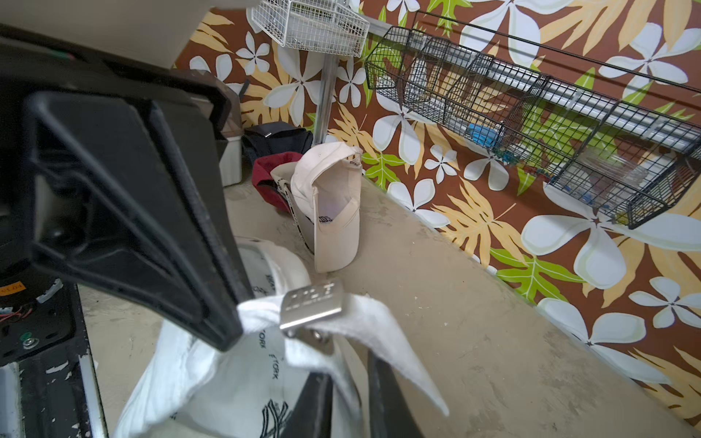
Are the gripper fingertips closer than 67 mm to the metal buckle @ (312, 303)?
Yes.

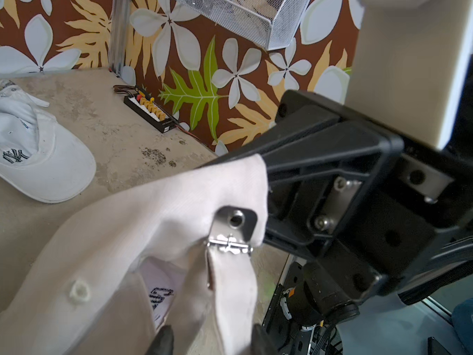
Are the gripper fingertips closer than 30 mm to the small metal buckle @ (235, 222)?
No.

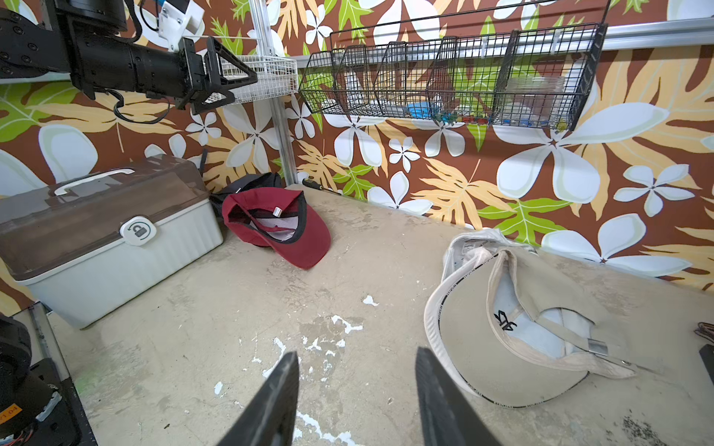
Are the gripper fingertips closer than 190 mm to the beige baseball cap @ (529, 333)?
No.

